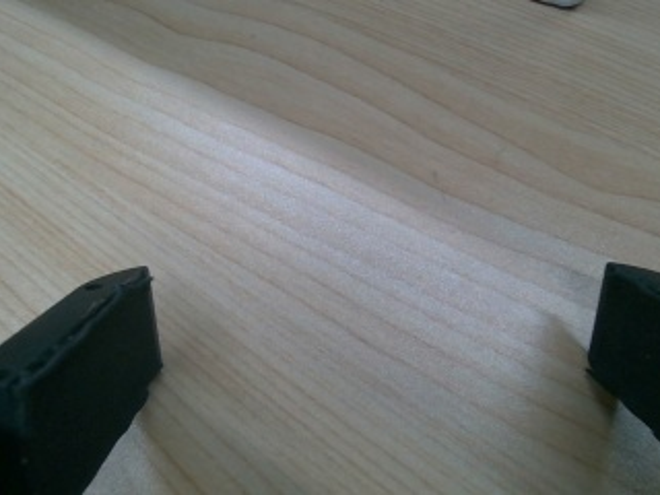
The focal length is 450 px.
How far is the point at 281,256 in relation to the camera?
110mm

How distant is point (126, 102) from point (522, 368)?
5.09 inches

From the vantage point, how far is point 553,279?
10.7cm

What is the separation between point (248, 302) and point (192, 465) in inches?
1.39

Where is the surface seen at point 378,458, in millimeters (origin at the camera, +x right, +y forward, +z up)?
(10, 89, -42)

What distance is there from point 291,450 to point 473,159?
0.09m

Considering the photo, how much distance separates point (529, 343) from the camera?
100 millimetres

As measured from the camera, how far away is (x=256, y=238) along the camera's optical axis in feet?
0.37

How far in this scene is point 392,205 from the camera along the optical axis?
0.12 m

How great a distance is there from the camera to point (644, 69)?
0.456 feet

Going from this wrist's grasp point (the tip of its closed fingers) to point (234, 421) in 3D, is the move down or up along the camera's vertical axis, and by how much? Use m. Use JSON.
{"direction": "down", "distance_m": 0.030}

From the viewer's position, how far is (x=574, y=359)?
0.321 feet

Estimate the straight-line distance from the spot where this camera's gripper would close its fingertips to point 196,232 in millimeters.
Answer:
45

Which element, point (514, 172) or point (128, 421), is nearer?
point (128, 421)

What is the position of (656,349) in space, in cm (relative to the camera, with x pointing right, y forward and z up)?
(5.1, 6.8, -1.6)

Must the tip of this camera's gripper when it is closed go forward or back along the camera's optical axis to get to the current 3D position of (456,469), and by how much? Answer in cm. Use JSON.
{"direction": "back", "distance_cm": 2.4}

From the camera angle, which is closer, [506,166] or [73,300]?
[73,300]

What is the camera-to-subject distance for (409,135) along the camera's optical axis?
12.7cm

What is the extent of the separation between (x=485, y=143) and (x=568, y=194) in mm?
26

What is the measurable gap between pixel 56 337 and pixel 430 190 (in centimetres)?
9.0

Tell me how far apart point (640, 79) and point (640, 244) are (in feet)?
0.20

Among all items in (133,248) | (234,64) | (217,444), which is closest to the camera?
(217,444)

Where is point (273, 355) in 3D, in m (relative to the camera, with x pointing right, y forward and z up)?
(-0.012, 0.099, -0.024)

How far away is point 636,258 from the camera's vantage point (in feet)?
0.36

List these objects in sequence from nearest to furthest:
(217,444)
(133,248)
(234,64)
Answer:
(217,444)
(133,248)
(234,64)

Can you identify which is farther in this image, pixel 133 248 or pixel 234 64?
pixel 234 64

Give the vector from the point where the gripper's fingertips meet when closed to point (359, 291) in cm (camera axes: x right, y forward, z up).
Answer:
(-0.3, -0.6, -0.4)
